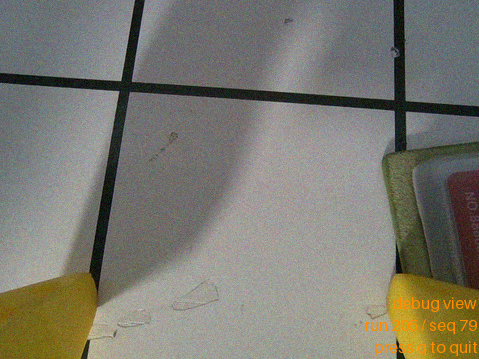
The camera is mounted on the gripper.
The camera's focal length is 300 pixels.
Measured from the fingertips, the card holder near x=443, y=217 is 2.7 inches away.
